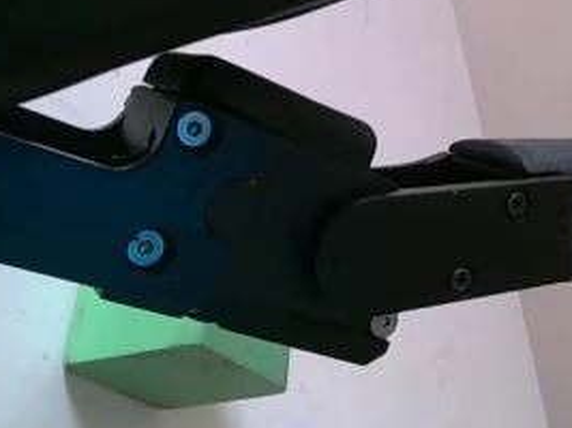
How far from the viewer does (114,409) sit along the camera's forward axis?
0.762ft

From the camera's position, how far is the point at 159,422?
0.803 feet

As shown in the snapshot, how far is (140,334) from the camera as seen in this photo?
0.677 ft

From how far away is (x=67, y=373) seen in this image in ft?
0.732
